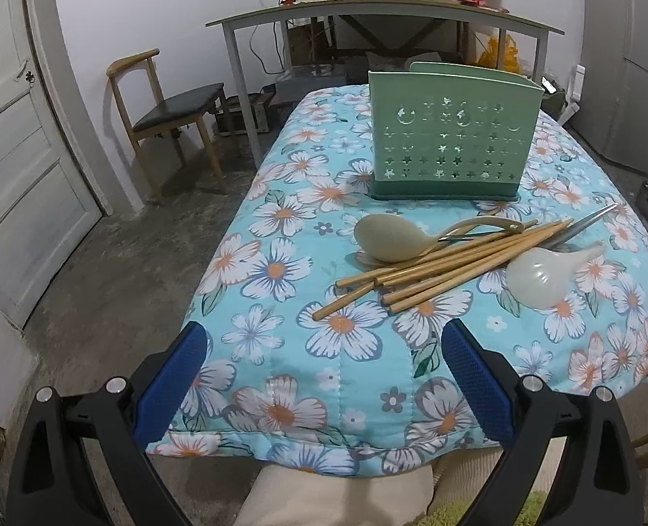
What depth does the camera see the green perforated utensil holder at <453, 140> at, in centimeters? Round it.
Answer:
It's about 26 cm away.
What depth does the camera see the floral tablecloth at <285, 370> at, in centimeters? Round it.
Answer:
It's about 20 cm away.
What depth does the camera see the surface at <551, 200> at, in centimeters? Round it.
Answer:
It's about 28 cm away.
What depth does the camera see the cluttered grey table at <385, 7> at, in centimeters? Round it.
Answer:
It's about 61 cm away.
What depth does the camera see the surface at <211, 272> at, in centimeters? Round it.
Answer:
It's about 27 cm away.
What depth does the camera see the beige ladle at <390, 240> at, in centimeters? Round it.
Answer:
It's about 23 cm away.
